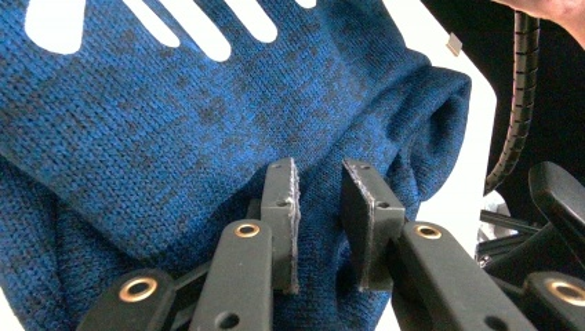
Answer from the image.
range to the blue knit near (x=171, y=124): 8.6 centimeters.
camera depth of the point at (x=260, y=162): 10.9 centimeters.
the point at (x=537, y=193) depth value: 29.9 centimeters.
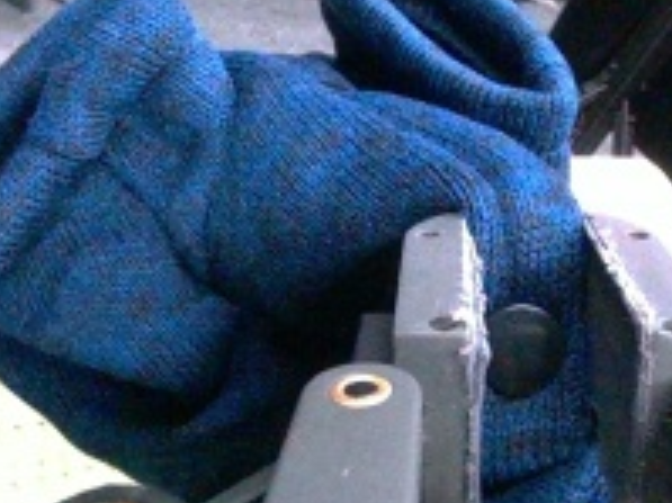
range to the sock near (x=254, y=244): 12.2 centimeters.
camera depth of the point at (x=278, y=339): 12.9 centimeters.
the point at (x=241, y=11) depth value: 191.2 centimeters.
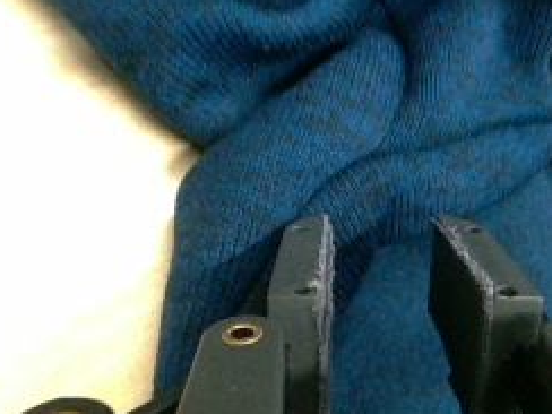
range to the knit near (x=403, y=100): 13.4 centimeters.
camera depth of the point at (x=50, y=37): 12.1 centimeters.
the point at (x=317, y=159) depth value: 10.9 centimeters.
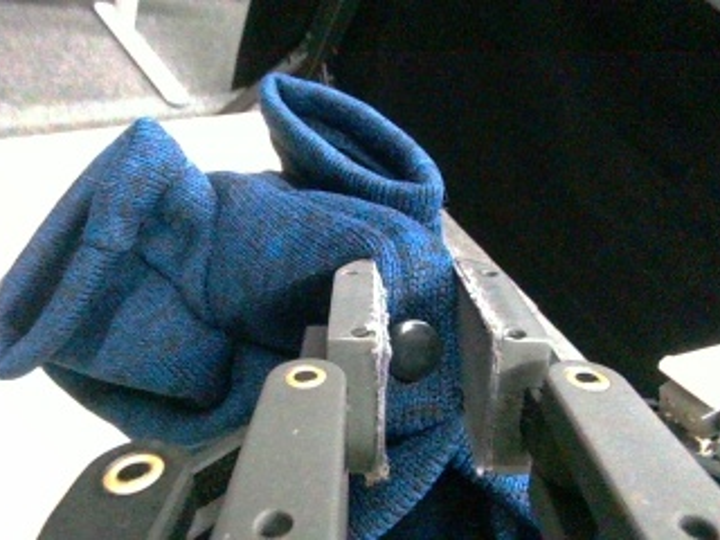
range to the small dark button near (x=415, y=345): 10.3 centimeters.
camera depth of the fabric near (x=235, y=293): 11.5 centimeters.
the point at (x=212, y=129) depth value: 53.5 centimeters.
